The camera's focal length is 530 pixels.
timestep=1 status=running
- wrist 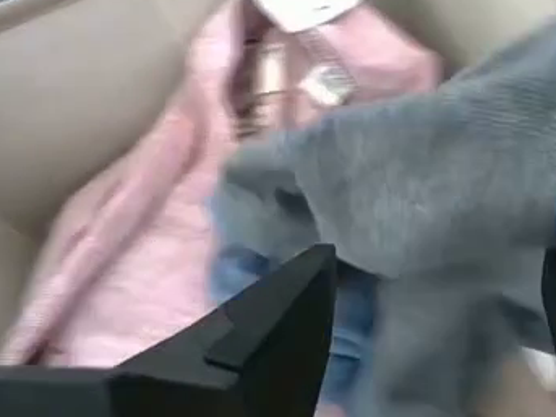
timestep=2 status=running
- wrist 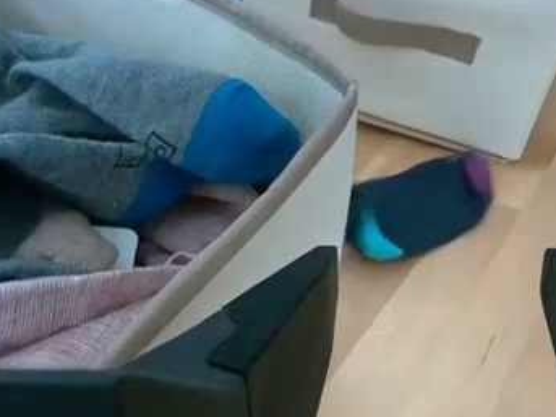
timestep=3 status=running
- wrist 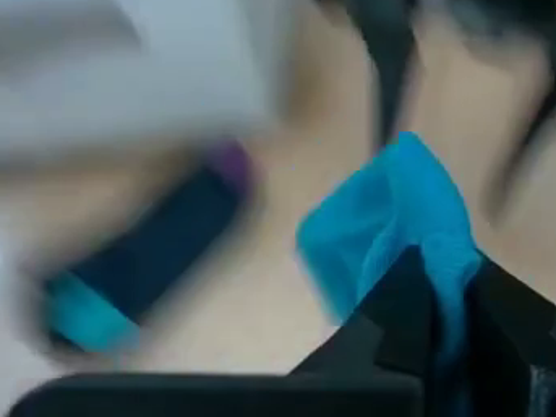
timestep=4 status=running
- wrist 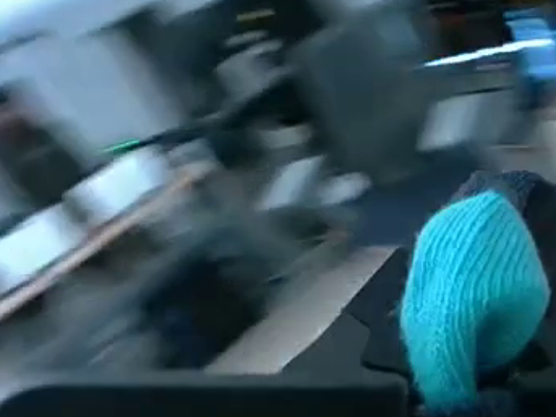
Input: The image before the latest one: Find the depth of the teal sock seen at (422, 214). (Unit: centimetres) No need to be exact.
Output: 10
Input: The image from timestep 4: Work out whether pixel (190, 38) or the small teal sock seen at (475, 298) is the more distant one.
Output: pixel (190, 38)
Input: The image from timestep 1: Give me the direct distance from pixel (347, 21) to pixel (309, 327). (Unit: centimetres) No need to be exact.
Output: 22
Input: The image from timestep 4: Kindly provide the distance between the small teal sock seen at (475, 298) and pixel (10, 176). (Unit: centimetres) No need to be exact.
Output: 373
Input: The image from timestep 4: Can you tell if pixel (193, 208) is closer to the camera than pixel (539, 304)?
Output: No.
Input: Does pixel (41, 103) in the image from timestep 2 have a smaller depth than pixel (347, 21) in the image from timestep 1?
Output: Yes.
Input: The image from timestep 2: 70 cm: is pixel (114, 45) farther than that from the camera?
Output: No.
